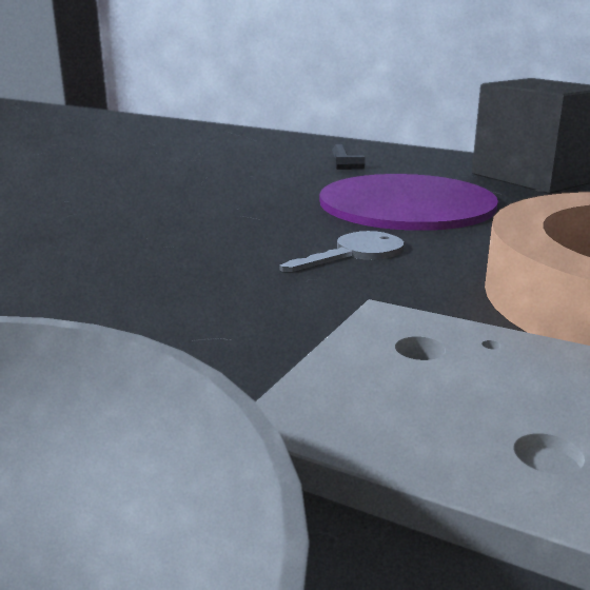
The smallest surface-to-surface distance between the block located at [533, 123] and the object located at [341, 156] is 62 mm.
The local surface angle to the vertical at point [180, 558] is 53°.
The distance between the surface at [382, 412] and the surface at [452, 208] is 192 mm.
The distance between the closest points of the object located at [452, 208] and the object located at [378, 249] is 14 mm.
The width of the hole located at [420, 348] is 14 mm.
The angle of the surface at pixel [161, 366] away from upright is 16°.
